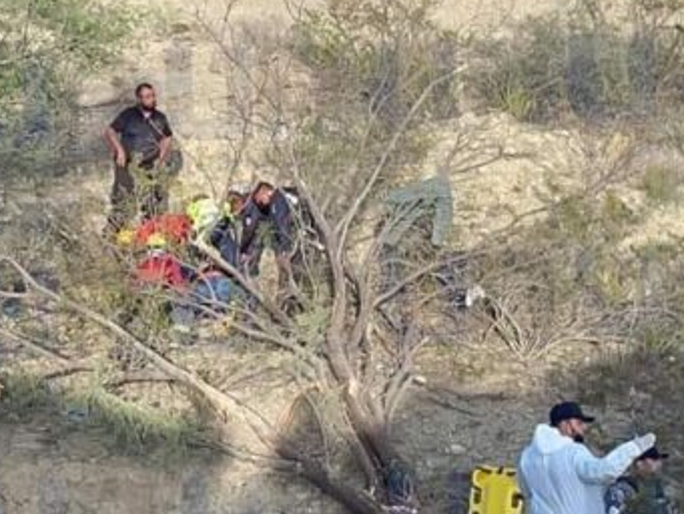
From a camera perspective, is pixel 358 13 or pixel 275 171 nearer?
pixel 275 171

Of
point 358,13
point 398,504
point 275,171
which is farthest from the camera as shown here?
point 358,13

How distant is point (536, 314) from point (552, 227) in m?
0.94

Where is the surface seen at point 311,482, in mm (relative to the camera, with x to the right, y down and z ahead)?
(-249, 1888, 15415)

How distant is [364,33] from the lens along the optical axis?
71.0 feet

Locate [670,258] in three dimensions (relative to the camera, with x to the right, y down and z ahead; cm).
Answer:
(324, 2, 1866)

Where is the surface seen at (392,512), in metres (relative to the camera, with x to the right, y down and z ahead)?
(0.40, 2.04, 14.76)

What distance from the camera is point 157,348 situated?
1610 cm

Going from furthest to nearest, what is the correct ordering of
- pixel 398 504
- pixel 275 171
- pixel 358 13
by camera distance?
pixel 358 13
pixel 275 171
pixel 398 504

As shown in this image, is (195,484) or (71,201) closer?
(195,484)

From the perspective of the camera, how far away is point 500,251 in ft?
55.2

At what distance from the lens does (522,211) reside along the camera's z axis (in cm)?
1955

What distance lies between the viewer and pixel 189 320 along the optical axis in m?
16.0

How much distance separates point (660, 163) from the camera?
2034 centimetres

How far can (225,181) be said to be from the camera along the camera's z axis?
18799 millimetres

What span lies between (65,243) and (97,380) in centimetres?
162

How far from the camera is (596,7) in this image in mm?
23135

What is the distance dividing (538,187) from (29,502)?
23.4ft

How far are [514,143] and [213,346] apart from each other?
5865 millimetres

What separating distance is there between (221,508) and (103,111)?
766 cm

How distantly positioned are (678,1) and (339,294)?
362 inches

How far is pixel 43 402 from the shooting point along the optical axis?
16.5m

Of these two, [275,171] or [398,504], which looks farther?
[275,171]
